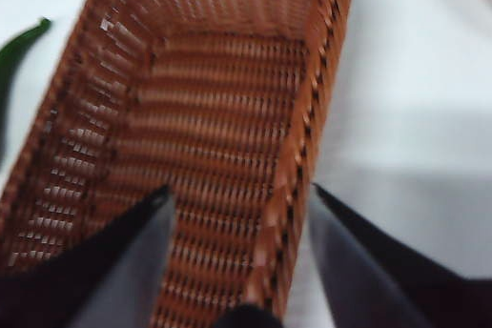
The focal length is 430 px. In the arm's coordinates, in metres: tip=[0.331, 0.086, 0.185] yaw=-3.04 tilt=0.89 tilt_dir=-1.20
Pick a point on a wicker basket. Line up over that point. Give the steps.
Wicker basket: at (206, 114)
Where the gripper would land: (321, 275)
Gap right in the image ≈ -0.076 m
Gap up in the image ≈ 0.114 m
Image right, in the arm's axes = (cos(yaw), sin(yaw)) = (cos(-3.04), sin(-3.04)) = (-0.995, -0.101)
Image up, in the arm's axes = (-sin(yaw), cos(yaw)) = (0.101, -0.995)
Move = gap right · image right + gap up · image up = -0.076 · (-0.995, -0.101) + 0.114 · (0.101, -0.995) = (0.087, -0.106) m
Goal = tip + move = (0.331, 0.086) + (0.087, -0.106) = (0.418, -0.020) m
Distance to move = √(0.087² + (-0.106)²) = 0.137 m
Lined up before the move (within 0.02 m)? 0.137 ≥ 0.02, so no
